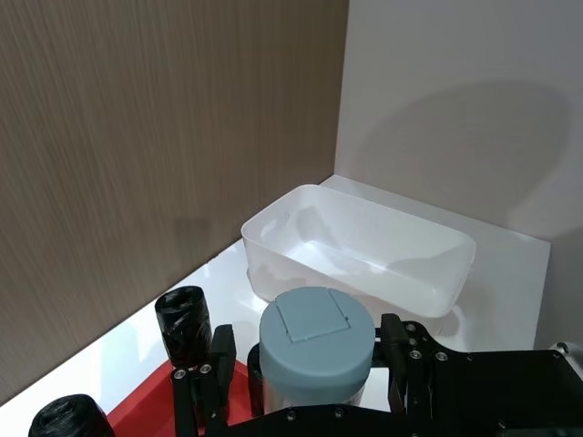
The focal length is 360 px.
**Question:** Need to know how much deeper pixel (380, 58) is than the swab jar located at (316, 341).
**Answer:** 59.0 cm

**Question:** Depth of pixel (170, 92) from the viewer?
**Answer:** 46.1 cm

**Question:** Less than 20 cm between the lens and pixel (142, 116)? (yes/no)
**Answer:** no

**Question:** I want the depth gap: how far behind pixel (183, 87) is pixel (205, 247)?
**Answer:** 13.4 cm

**Question:** Of pixel (109, 221) and pixel (479, 21), is the latter farther from the camera? (yes/no)
**Answer:** yes

